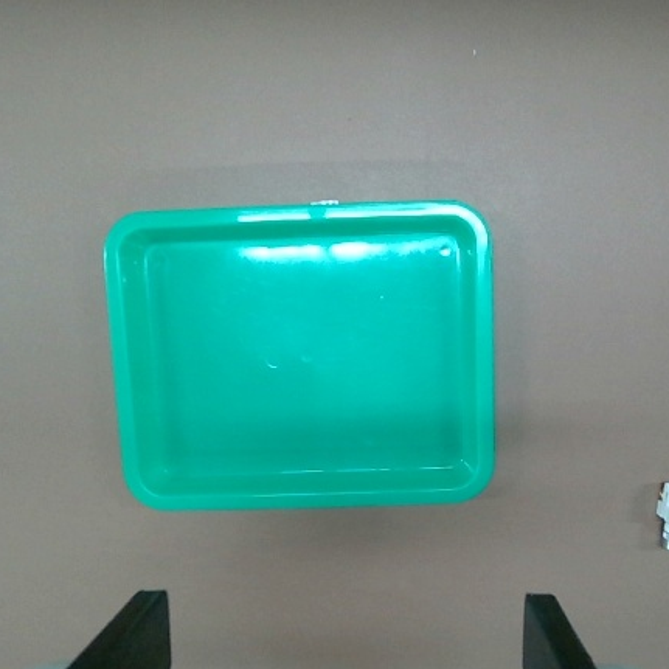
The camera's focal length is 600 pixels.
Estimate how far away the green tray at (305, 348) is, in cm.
52.5
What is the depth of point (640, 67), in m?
0.52
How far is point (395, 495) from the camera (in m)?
0.54
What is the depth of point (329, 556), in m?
0.58
